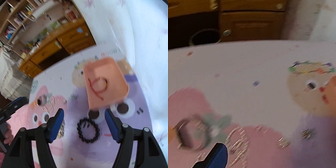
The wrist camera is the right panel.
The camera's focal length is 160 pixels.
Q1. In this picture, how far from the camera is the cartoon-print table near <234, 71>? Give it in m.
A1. About 0.376m.

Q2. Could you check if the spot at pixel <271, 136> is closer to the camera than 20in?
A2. Yes.

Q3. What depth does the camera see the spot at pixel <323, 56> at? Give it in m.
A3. About 0.428m.

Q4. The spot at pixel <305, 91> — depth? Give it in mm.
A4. About 352mm.

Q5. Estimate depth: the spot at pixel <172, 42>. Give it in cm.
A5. About 110.6cm.

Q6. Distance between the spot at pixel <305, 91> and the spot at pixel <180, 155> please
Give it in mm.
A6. About 293mm.

